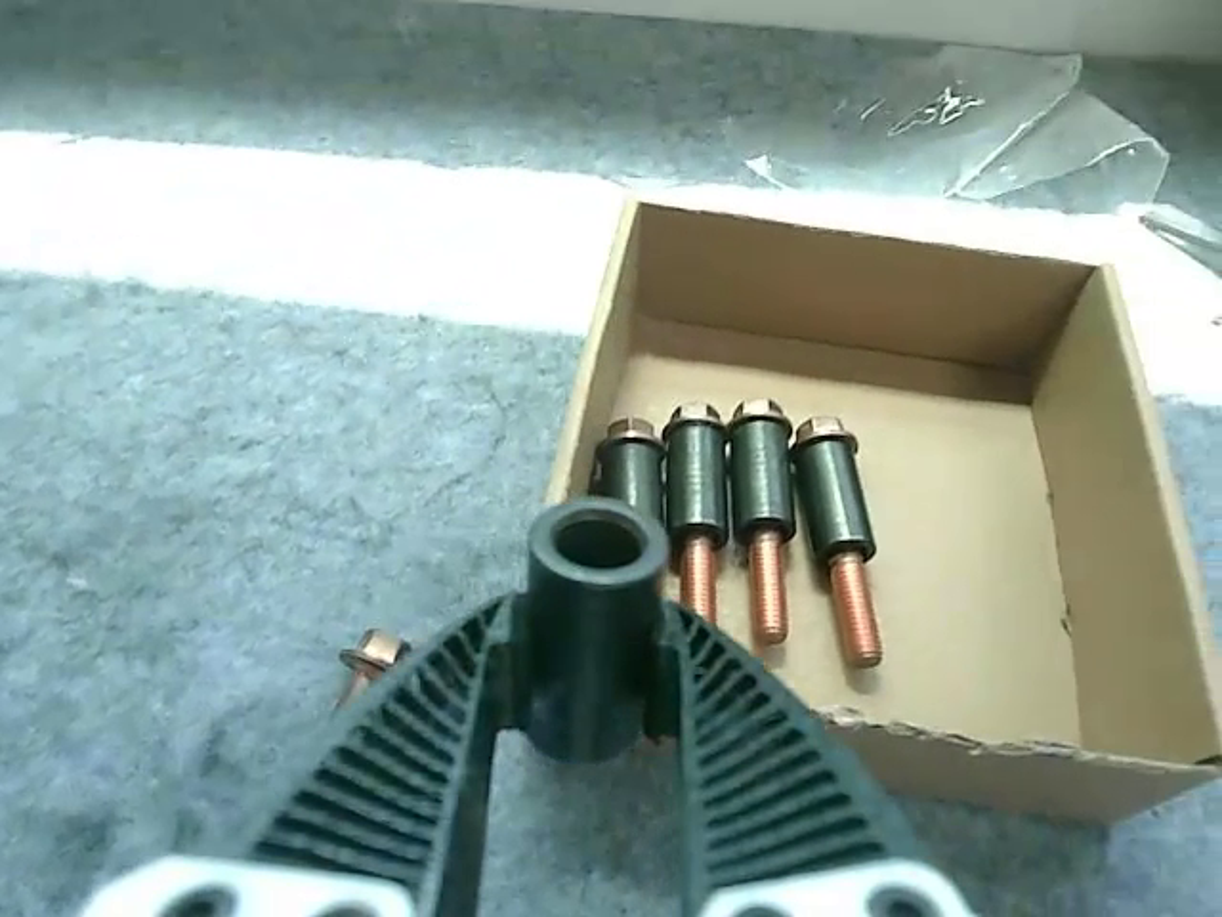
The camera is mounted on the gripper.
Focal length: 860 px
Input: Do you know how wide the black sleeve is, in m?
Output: 0.017 m.
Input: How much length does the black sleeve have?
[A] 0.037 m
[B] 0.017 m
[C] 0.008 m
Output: A
